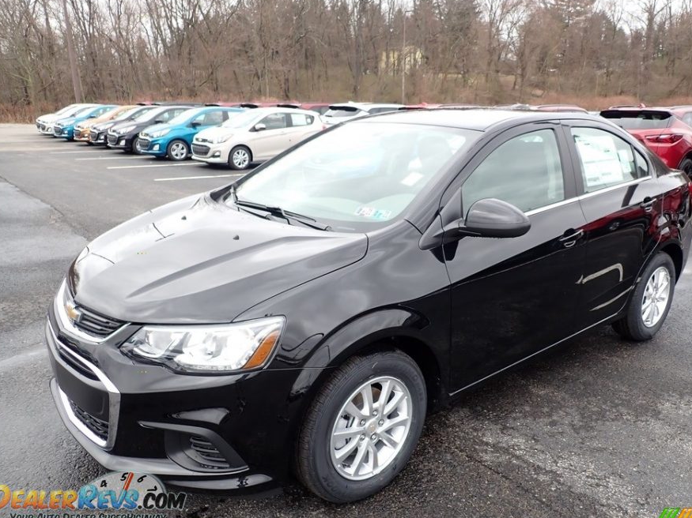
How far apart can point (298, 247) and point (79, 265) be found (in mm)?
1163

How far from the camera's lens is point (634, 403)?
3.40m

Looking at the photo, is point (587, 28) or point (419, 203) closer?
point (419, 203)

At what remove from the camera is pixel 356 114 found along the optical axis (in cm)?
1862

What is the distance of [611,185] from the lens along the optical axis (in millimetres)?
3708

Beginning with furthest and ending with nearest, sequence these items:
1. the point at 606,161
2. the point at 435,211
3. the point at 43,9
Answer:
1. the point at 43,9
2. the point at 606,161
3. the point at 435,211

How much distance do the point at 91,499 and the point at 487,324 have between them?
2037 mm

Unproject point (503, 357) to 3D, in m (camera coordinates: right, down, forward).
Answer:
(0.85, 0.53, 3.07)

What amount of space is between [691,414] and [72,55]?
37522 millimetres

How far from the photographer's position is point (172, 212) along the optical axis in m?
3.44

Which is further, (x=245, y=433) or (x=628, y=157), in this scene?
(x=628, y=157)

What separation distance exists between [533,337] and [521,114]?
1337 millimetres

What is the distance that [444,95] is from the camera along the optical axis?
51504 millimetres

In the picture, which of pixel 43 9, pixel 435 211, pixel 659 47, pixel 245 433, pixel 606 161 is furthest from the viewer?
pixel 659 47

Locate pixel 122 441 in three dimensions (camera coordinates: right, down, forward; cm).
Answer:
(-86, 70, 222)

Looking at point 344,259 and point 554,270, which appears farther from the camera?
point 554,270

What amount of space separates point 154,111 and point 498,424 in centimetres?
1836

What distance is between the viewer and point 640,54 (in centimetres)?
4974

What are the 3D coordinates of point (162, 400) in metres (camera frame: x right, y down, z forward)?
(-0.68, 0.53, 2.14)

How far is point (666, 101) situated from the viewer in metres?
46.8

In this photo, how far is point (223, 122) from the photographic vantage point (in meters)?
16.7

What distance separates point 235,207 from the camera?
131 inches

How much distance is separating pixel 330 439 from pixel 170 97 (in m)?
48.5
